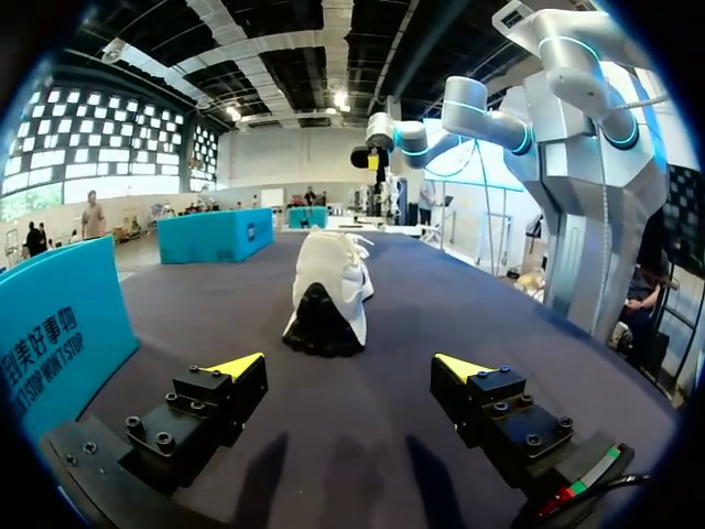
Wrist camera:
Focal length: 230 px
Question: If I'm looking through this camera, how far away is the shoe at column 327, row 289? Tell me briefly.
Answer: Looks like 0.2 m.

Question: How far does the camera sit from the spot at pixel column 297, row 244? Tell me briefly.
Answer: Around 0.8 m.

Question: Determine whether the spot at pixel column 440, row 235 or the spot at pixel column 253, row 143 is closer to the camera. Tell me briefly.
Answer: The spot at pixel column 440, row 235 is nearer the lens.

